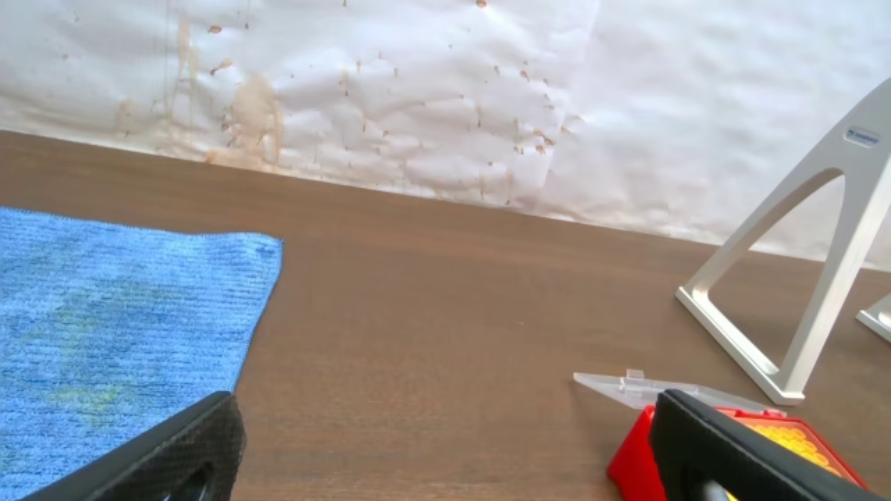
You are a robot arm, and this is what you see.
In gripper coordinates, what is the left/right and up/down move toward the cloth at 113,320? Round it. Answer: 24 centimetres left, 11 centimetres down
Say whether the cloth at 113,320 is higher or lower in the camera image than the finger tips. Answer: Higher
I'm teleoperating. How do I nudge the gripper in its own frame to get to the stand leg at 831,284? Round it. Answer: 31 centimetres right, 12 centimetres down, 27 centimetres forward
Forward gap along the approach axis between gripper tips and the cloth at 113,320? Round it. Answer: 17 centimetres
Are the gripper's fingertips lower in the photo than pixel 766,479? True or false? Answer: False
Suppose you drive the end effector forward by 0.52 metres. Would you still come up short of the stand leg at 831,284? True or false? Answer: False
